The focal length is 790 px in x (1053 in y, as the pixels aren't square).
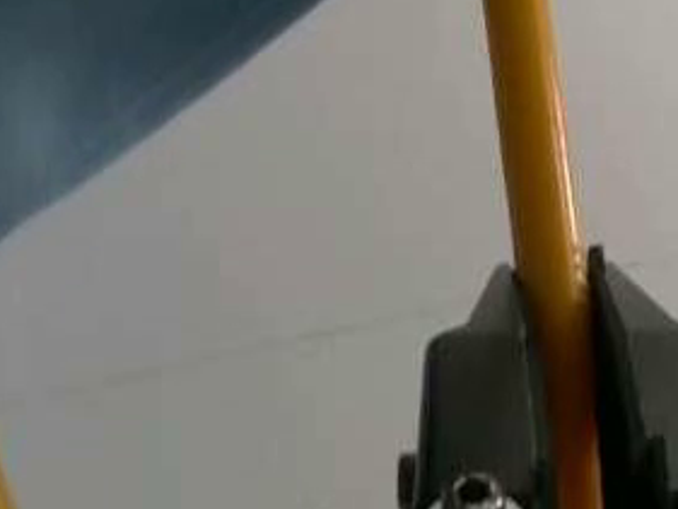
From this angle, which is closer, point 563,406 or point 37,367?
point 563,406

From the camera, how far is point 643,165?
2.115 feet

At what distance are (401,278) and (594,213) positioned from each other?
0.551 feet

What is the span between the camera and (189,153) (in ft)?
2.234

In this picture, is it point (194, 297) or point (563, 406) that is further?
point (194, 297)

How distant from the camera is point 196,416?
0.610m

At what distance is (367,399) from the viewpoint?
0.633m

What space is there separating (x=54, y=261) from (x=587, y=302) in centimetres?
56.5

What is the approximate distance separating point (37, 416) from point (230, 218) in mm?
180

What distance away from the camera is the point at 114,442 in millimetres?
596

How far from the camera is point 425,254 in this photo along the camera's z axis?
68.5 centimetres

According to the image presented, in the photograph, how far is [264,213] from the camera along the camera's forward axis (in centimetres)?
67.3

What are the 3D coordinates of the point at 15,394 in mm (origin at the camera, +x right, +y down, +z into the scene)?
(-224, 76, 599)

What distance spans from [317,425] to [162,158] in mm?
208

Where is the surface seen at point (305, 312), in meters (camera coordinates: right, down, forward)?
(-0.025, 0.036, 0.650)

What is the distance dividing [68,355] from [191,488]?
0.380 feet

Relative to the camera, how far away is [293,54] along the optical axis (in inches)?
28.64

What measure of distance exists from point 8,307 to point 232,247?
162mm

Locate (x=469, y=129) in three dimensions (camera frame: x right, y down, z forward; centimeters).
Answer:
(12.4, -8.8, 73.8)

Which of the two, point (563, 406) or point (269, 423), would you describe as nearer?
point (563, 406)

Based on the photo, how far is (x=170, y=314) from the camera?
0.634m
